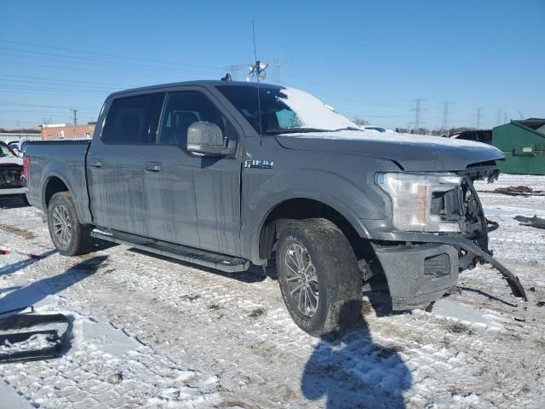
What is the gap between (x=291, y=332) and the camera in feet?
11.1

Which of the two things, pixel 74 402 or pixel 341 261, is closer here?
pixel 74 402

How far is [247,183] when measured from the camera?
11.7 ft

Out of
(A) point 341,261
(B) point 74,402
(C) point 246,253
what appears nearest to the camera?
(B) point 74,402

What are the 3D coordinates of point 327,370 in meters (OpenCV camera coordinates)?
(0.36, 1.08, 2.84)

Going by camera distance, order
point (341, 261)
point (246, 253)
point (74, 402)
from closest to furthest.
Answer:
1. point (74, 402)
2. point (341, 261)
3. point (246, 253)

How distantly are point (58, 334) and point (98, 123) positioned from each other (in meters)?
2.92

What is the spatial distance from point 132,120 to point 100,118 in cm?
75

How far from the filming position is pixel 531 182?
1403cm

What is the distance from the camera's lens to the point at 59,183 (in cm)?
605

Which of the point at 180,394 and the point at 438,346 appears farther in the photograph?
the point at 438,346

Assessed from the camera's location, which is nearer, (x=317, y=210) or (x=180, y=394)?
(x=180, y=394)

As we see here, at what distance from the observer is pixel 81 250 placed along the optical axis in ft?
18.9

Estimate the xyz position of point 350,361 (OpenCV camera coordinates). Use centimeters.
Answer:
(52, 106, 293)

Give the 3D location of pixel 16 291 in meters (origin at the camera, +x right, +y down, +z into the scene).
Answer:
(-2.54, 0.87, 4.34)

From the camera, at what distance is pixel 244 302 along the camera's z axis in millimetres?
4020

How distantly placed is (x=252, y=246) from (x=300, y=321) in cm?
72

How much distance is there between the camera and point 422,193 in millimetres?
2814

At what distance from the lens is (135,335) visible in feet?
11.1

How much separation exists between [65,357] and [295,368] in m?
1.59

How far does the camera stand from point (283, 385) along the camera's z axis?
2688 millimetres

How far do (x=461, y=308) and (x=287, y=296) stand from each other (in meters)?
1.57

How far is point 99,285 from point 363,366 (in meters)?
2.98
